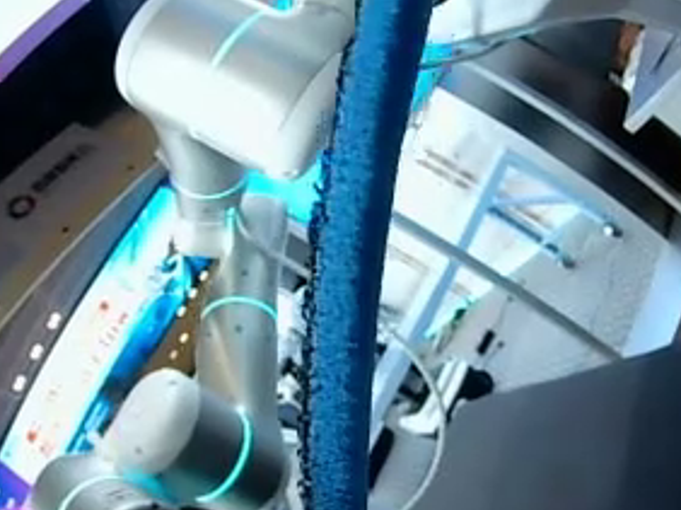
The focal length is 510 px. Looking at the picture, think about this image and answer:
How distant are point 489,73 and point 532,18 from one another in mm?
1382

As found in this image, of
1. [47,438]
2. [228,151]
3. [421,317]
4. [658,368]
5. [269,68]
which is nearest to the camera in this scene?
[269,68]

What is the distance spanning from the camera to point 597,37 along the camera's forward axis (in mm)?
1764

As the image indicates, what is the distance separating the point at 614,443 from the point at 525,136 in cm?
163.2

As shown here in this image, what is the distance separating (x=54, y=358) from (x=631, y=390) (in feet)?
24.13

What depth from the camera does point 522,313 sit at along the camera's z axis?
11.104 ft

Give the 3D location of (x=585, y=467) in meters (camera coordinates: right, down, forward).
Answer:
(0.257, 0.211, 0.453)

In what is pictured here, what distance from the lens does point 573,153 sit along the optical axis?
1.84 metres

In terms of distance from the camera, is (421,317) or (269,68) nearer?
(269,68)

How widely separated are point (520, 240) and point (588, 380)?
10.126ft

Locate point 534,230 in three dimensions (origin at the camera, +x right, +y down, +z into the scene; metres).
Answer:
(1.275, -0.194, 3.217)

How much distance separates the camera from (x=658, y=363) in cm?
43.5

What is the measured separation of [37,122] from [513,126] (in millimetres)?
5774

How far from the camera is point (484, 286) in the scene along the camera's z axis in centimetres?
438.0

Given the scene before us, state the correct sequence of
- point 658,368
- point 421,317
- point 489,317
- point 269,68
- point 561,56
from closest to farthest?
point 269,68
point 658,368
point 561,56
point 421,317
point 489,317

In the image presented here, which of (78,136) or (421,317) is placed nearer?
(421,317)

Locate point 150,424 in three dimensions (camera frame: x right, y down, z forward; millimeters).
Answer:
(-163, 139, 397)

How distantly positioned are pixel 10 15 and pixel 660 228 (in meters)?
2.97

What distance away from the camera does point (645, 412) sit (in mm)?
410

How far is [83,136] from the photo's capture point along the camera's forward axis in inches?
247.19

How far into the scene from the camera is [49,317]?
6.37 m

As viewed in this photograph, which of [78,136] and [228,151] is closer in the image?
[228,151]

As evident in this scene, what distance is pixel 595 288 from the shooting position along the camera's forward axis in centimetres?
244.1
